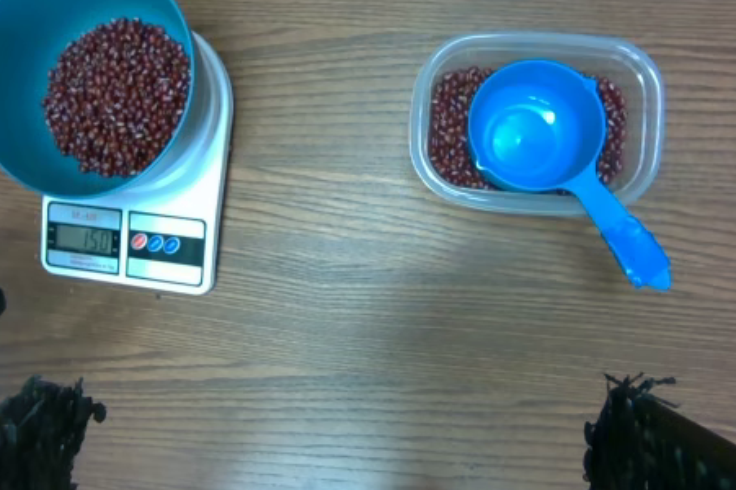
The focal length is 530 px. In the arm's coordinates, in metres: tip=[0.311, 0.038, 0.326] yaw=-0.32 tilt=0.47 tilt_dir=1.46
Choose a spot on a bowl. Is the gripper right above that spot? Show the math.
Bowl: pixel (606, 57)
Spot straight below the gripper: (387, 275)
Offset right in the picture ≈ 0.148 m
Offset up in the picture ≈ 0.152 m
Picture right, in the arm's axes = (cos(yaw), sin(yaw)) = (cos(-0.32), sin(-0.32)) = (0.949, -0.315)
Picture up, in the arm's axes = (-sin(yaw), cos(yaw)) = (0.315, 0.949)
Move = offset right * picture right + offset up * picture up = 0.148 * (0.949, -0.315) + 0.152 * (0.315, 0.949) = (0.188, 0.098) m
Target = tip + move = (0.311, 0.038) + (0.188, 0.098) = (0.499, 0.136) m
Distance to move = sqrt(0.188^2 + 0.098^2) = 0.212 m
Lined up (within 0.02 m)? 0.212 >= 0.02, so no
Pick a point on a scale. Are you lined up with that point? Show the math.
Scale: pixel (131, 239)
Spot straight below the gripper: (387, 275)
Offset right in the picture ≈ -0.211 m
Offset up in the picture ≈ 0.028 m
Picture right, in the arm's axes = (cos(yaw), sin(yaw)) = (cos(-0.32), sin(-0.32)) = (0.949, -0.315)
Picture up, in the arm's axes = (-sin(yaw), cos(yaw)) = (0.315, 0.949)
Move = offset right * picture right + offset up * picture up = -0.211 * (0.949, -0.315) + 0.028 * (0.315, 0.949) = (-0.191, 0.093) m
Target = tip + move = (0.311, 0.038) + (-0.191, 0.093) = (0.120, 0.131) m
Distance to move = sqrt((-0.191)^2 + 0.093^2) = 0.212 m
Lined up (within 0.02 m)? 0.212 >= 0.02, so no
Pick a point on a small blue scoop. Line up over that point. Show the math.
Small blue scoop: pixel (537, 115)
Spot straight below the gripper: (387, 275)
Offset right in the picture ≈ 0.110 m
Offset up in the picture ≈ 0.122 m
Picture right, in the arm's axes = (cos(yaw), sin(yaw)) = (cos(-0.32), sin(-0.32)) = (0.949, -0.315)
Picture up, in the arm's axes = (-sin(yaw), cos(yaw)) = (0.315, 0.949)
Move = offset right * picture right + offset up * picture up = 0.110 * (0.949, -0.315) + 0.122 * (0.315, 0.949) = (0.143, 0.081) m
Target = tip + move = (0.311, 0.038) + (0.143, 0.081) = (0.454, 0.119) m
Distance to move = sqrt(0.143^2 + 0.081^2) = 0.164 m
Lined up before the move (within 0.02 m)? 0.164 >= 0.02, so no
